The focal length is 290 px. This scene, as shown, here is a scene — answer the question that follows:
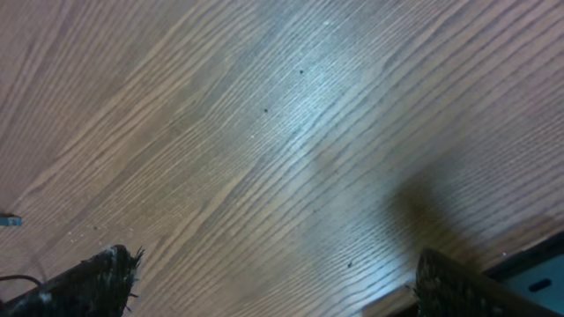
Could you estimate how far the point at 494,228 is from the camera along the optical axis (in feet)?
0.817

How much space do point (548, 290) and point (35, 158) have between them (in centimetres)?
56.1

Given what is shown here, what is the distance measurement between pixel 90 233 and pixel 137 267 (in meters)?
0.078

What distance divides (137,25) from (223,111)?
0.134 metres

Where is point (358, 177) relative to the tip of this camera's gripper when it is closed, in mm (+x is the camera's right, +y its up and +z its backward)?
(75, 15, -177)

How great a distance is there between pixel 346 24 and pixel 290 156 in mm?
132

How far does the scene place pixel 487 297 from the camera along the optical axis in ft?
0.209

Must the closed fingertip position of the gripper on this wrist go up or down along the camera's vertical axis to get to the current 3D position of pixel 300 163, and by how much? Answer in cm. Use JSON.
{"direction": "up", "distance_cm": 2.9}

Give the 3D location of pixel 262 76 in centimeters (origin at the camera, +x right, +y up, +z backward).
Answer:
(-1.7, 7.9, -28.0)

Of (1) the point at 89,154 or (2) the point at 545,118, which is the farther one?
(1) the point at 89,154

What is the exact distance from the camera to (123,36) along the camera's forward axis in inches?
12.25

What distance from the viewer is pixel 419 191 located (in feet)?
0.853

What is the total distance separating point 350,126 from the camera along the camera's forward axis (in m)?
0.267

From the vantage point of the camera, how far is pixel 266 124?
0.939ft

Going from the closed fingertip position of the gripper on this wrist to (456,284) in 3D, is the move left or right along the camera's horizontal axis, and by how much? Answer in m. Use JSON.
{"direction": "right", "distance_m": 0.046}

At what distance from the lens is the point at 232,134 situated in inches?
11.69

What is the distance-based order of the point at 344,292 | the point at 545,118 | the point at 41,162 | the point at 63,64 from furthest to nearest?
the point at 41,162 > the point at 63,64 > the point at 344,292 > the point at 545,118

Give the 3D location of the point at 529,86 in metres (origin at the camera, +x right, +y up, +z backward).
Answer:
(0.201, 0.057, -0.228)

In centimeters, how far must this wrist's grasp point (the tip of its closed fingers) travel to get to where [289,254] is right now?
21.7

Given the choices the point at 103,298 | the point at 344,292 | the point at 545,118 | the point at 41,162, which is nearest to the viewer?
the point at 103,298

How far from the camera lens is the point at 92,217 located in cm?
36.0

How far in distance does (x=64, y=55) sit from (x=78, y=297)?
1.205ft

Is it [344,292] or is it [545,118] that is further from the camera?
[344,292]

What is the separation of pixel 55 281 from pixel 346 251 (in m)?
0.257

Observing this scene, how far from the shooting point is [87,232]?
1.200ft

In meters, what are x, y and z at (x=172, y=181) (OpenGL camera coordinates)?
(-0.121, -0.028, -0.323)
